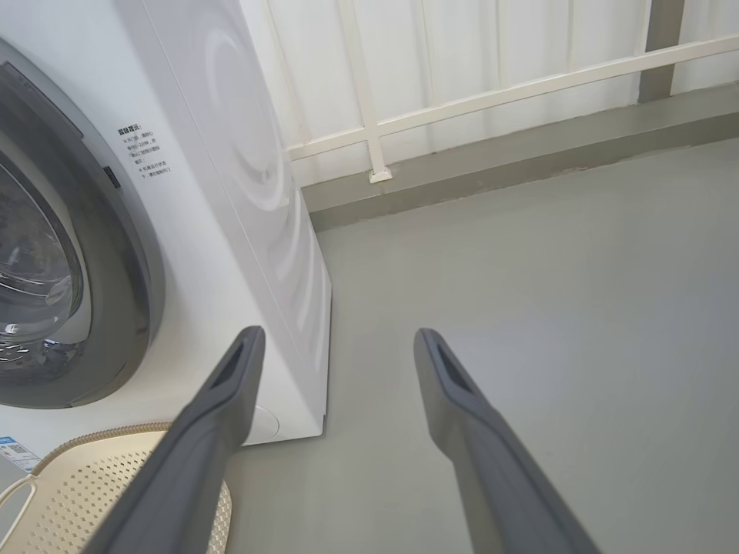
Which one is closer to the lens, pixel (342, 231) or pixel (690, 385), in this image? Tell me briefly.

Closer: pixel (690, 385)

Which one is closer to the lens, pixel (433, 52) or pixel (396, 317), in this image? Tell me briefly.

Closer: pixel (396, 317)

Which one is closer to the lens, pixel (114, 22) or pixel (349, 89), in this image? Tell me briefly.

Closer: pixel (114, 22)

